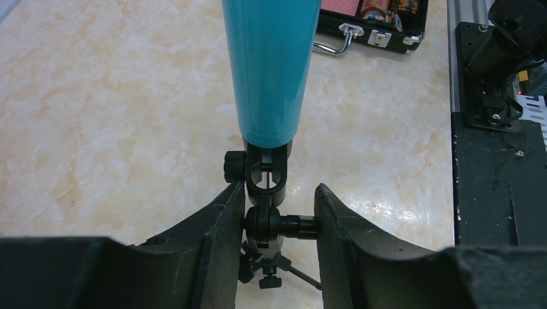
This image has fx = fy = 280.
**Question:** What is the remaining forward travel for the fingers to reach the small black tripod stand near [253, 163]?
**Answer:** 0.6 centimetres

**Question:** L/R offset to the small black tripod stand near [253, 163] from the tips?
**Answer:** left by 1.2 centimetres

